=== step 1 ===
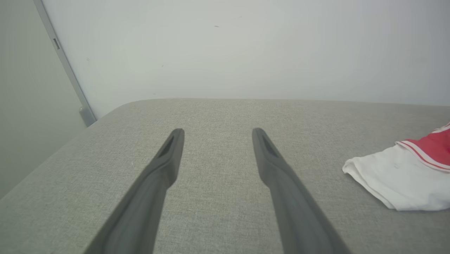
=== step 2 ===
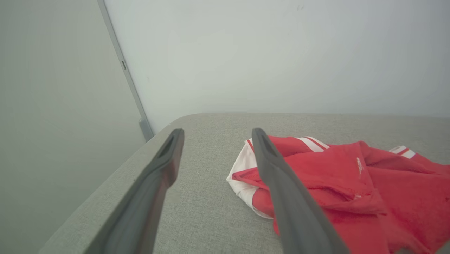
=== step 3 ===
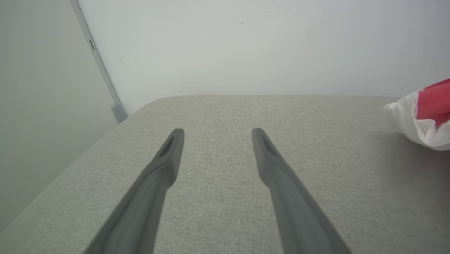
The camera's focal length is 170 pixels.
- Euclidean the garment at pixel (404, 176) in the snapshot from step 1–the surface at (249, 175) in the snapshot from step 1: 20 cm.
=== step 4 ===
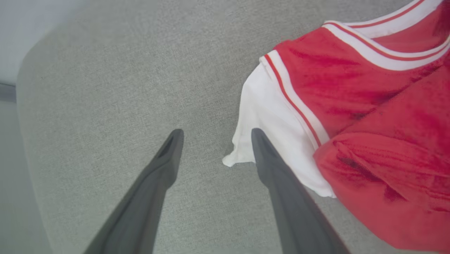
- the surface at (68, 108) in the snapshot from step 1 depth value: 68 cm.
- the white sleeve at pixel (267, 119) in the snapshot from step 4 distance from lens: 18 cm.
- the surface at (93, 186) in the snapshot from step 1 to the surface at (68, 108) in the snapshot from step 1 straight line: 66 cm.
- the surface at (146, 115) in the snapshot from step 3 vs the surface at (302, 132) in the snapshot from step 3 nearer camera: The surface at (302, 132) in the snapshot from step 3.
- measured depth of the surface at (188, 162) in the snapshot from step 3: 26 cm.
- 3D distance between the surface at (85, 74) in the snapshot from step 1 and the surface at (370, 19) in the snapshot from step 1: 101 cm.
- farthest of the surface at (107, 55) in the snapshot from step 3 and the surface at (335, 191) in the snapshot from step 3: The surface at (107, 55) in the snapshot from step 3.
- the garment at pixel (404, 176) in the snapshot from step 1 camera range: 20 cm.
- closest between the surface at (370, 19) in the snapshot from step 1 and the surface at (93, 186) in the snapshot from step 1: The surface at (93, 186) in the snapshot from step 1.
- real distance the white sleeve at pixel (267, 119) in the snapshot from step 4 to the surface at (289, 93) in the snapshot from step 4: 4 cm.
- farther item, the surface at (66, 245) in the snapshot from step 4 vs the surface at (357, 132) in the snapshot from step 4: The surface at (66, 245) in the snapshot from step 4.
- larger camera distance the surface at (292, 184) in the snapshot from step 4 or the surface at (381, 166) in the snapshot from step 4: The surface at (381, 166) in the snapshot from step 4.
